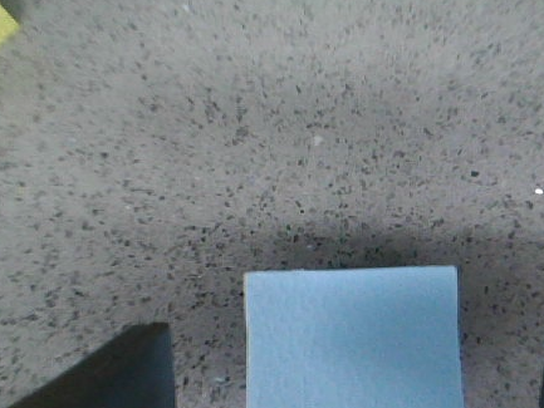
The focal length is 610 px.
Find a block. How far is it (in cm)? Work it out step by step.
Location: (357, 402)
Edge pixels: (248, 388), (460, 382)
Apparent size = sqrt((460 - 248)^2 + (388 - 382)^2) = 212 px
Actual size: about 5.7 cm
Depth = focal length * actual size / apparent size = 610 * 5.7 / 212 = 16.4 cm
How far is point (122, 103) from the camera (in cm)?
24.0
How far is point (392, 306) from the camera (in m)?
0.170
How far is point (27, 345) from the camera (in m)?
0.220
